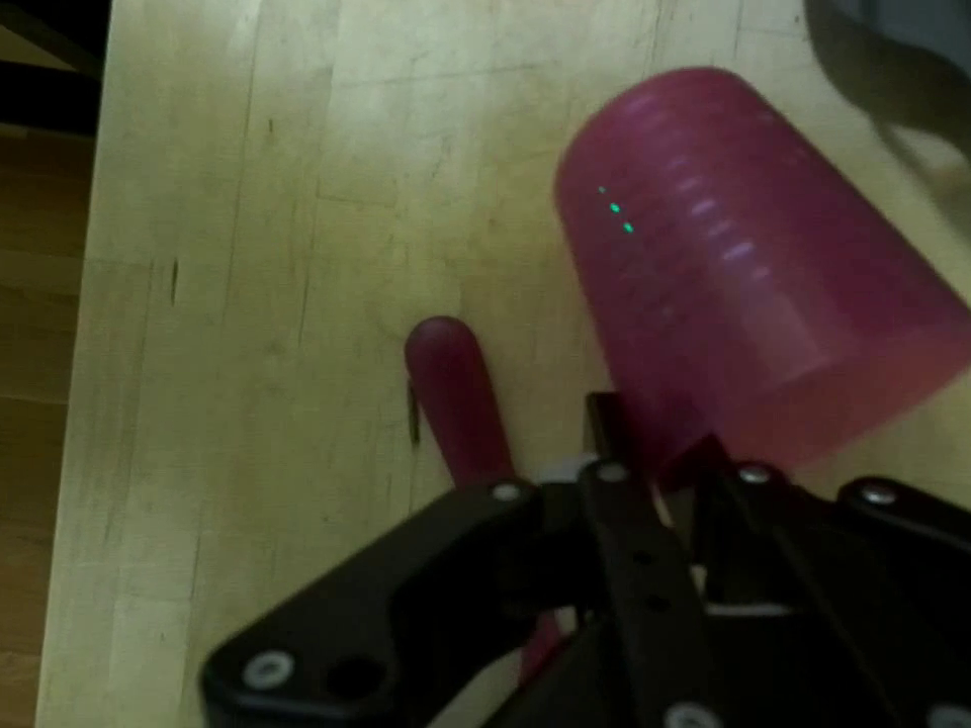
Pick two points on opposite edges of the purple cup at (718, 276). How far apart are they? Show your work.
True size ≈ 6.1 cm
Endpoints: (600, 343), (863, 197)
Apparent size = √((863 - 600)² + (343 - 197)²) = 301 px
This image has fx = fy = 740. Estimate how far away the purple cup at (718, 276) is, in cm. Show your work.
Distance = focal length · true size / apparent size = 740 · 6.1 / 301 = 15.0 cm
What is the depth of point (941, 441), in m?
0.22
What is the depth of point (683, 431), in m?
0.14
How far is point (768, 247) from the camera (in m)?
0.14
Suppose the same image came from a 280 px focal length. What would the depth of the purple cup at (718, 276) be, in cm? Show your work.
Distance = focal length · true size / apparent size = 280 · 6.1 / 301 = 5.7 cm
